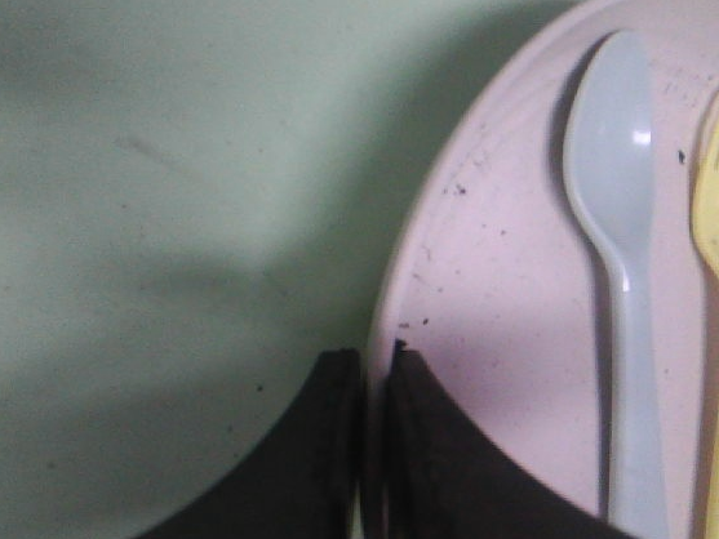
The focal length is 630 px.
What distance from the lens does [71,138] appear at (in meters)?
0.12

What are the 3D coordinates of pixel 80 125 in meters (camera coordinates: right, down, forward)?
(-0.054, -0.028, 0.123)

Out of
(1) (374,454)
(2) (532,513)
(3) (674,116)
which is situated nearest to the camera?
(2) (532,513)

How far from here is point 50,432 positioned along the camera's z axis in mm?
117

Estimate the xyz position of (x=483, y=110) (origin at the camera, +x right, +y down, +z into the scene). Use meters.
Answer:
(0.026, -0.034, 0.132)

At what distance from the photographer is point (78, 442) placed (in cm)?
11.9

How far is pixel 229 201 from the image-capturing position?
0.445 ft

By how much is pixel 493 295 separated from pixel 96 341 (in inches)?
3.41

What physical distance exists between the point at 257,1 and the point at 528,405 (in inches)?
4.53

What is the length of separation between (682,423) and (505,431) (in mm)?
69

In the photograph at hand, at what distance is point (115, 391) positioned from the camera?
0.12 m

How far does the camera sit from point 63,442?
0.12 meters

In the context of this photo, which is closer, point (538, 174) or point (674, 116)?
point (538, 174)

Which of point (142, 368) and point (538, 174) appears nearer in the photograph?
point (142, 368)

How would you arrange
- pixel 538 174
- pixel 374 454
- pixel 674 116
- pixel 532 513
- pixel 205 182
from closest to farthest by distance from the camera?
pixel 532 513 → pixel 374 454 → pixel 205 182 → pixel 538 174 → pixel 674 116

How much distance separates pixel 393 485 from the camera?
100 millimetres

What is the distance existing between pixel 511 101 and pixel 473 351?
5.9 centimetres

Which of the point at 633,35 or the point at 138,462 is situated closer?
the point at 138,462

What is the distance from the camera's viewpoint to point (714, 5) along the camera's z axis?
154 mm

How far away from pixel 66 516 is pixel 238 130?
8.2cm

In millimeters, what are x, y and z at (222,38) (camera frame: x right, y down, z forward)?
(-30, -50, 137)

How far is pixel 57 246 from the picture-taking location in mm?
119

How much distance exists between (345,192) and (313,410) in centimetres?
6.7
